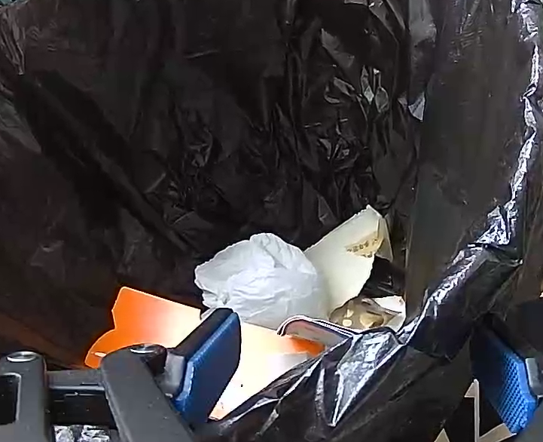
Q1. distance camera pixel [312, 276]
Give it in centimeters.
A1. About 32.4 cm.

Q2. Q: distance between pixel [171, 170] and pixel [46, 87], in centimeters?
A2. About 9.2 cm.

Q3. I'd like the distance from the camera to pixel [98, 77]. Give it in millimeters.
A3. About 289 mm.

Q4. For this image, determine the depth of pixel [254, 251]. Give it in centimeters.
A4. About 33.2 cm.

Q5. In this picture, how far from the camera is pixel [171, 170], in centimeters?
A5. About 33.4 cm.

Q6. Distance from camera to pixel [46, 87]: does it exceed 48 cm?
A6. No.

